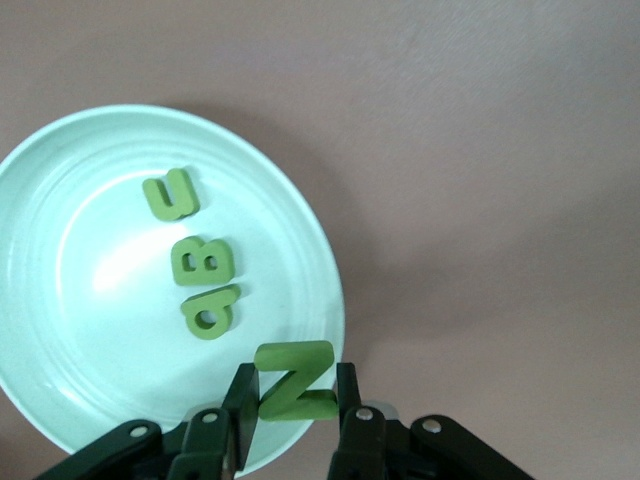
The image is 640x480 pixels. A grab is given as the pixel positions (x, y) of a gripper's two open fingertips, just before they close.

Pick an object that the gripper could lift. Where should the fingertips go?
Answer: [[136, 211], [212, 180]]

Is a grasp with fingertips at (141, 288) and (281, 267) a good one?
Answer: Yes

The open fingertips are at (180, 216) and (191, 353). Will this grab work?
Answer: No

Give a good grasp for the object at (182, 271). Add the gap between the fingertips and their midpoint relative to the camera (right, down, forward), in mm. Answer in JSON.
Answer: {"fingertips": [[145, 299], [277, 261]], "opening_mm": 79, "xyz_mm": [-60, 21, 205]}

